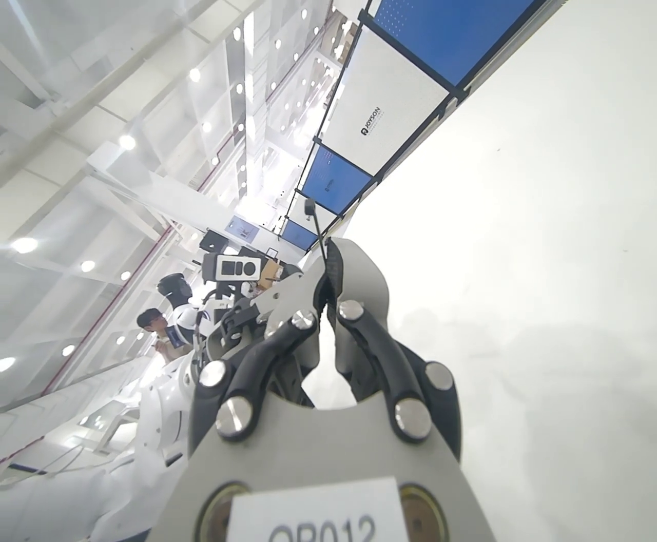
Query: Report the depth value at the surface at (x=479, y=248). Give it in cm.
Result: Roughly 22.5 cm.
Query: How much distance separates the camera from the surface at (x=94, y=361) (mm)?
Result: Close to 6260 mm.
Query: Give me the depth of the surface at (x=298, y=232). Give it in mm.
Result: I'd estimate 5415 mm.
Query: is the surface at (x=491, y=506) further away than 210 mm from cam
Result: No.
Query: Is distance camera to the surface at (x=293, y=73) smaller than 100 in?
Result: No.
